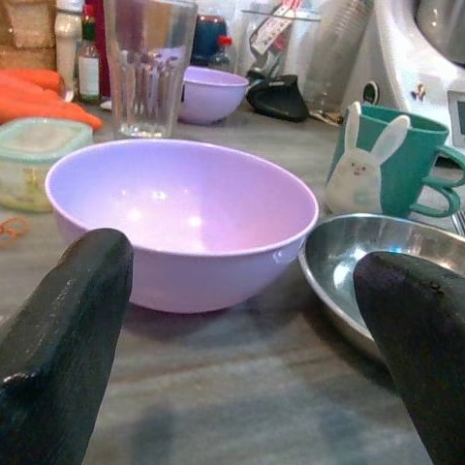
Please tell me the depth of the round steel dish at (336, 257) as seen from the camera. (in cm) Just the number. 25
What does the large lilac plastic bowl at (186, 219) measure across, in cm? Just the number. 12
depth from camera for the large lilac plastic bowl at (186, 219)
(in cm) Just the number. 26
